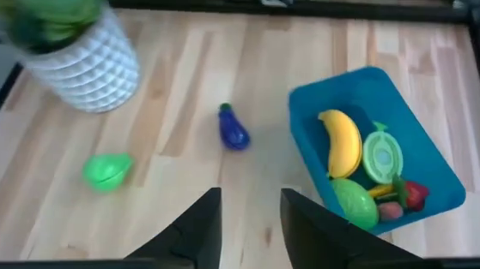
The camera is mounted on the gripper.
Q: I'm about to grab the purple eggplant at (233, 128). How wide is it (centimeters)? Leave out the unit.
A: 3.2
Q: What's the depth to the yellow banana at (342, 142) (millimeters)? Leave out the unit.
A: 346
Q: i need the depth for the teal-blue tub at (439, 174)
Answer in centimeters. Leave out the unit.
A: 29.9
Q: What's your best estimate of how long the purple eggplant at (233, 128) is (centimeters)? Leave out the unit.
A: 6.3
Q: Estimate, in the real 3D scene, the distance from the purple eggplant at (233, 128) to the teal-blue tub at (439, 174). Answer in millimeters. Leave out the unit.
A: 238
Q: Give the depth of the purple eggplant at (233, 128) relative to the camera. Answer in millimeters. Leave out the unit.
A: 367
